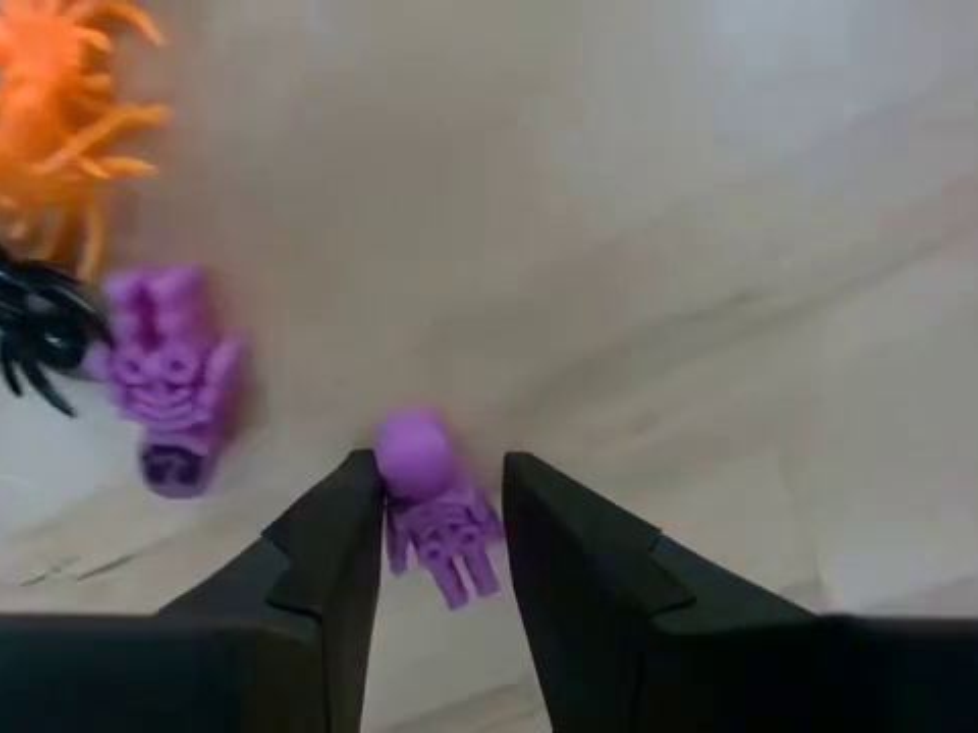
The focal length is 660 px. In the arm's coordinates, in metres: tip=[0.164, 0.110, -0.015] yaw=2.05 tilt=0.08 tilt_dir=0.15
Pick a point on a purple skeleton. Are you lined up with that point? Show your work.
Purple skeleton: at (432, 512)
Where the gripper would land: (452, 486)
Error right in the image ~ -0.004 m
Error up in the image ~ 0.002 m
Image right, in the arm's axes = (cos(yaw), sin(yaw)) = (cos(2.05), sin(2.05)) = (-0.461, 0.887)
Image up, in the arm's axes = (-sin(yaw), cos(yaw)) = (-0.887, -0.461)
Move = error right * image right + error up * image up = -0.004 * (-0.461, 0.887) + 0.002 * (-0.887, -0.461) = (0.000, -0.004) m
Goal = tip + move = (0.164, 0.110) + (0.000, -0.004) = (0.164, 0.106) m
Length of the move = sqrt(0.000**2 + (-0.004)**2) = 0.004 m
Lined up (within 0.02 m)? 0.004 < 0.02, so yes
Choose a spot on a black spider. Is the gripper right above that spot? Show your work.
Black spider: at (7, 320)
Where the gripper would land: (452, 486)
Error right in the image ~ -0.062 m
Error up in the image ~ 0.032 m
Image right, in the arm's axes = (cos(yaw), sin(yaw)) = (cos(2.05), sin(2.05)) = (-0.461, 0.887)
Image up, in the arm's axes = (-sin(yaw), cos(yaw)) = (-0.887, -0.461)
Move = error right * image right + error up * image up = -0.062 * (-0.461, 0.887) + 0.032 * (-0.887, -0.461) = (0.000, -0.070) m
Goal = tip + move = (0.164, 0.110) + (0.000, -0.070) = (0.164, 0.040) m
Length of the move = sqrt(0.000**2 + (-0.070)**2) = 0.070 m
Lined up (within 0.02 m)? 0.070 >= 0.02, so no
